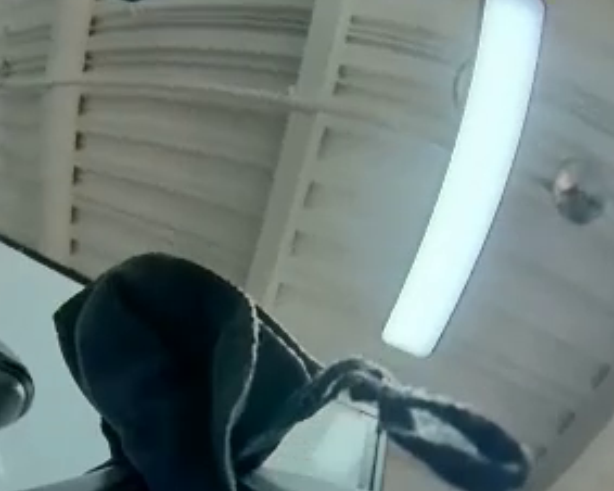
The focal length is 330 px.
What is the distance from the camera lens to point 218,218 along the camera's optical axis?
59.36 inches

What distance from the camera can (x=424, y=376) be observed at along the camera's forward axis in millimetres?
1429

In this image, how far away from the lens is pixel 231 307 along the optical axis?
0.091m

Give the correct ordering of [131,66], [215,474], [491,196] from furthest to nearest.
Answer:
[131,66] > [491,196] > [215,474]

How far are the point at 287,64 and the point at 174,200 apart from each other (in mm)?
810

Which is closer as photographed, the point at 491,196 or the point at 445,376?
the point at 491,196

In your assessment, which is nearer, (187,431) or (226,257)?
(187,431)

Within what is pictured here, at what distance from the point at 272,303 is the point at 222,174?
25.02 inches

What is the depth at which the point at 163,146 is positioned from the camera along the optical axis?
151.0 cm

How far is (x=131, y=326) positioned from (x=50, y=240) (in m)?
2.124

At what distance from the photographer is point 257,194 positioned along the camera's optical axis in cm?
144.7

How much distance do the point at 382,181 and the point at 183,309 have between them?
1311mm

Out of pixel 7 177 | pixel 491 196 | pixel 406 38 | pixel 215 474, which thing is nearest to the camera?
pixel 215 474

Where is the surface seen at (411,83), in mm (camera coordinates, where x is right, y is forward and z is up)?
(407, 1245, 602)

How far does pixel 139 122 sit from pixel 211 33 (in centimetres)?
56.0

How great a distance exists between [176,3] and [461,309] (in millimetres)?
1851

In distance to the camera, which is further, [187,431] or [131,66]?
[131,66]

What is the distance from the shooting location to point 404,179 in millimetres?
1313

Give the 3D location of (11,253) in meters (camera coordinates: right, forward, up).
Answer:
(-0.420, 0.351, 0.007)

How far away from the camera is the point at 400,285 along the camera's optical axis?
1.386m

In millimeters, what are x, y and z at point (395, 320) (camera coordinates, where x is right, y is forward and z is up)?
(274, 1002, -217)

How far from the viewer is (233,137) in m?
1.426

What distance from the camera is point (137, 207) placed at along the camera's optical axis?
159.5 centimetres
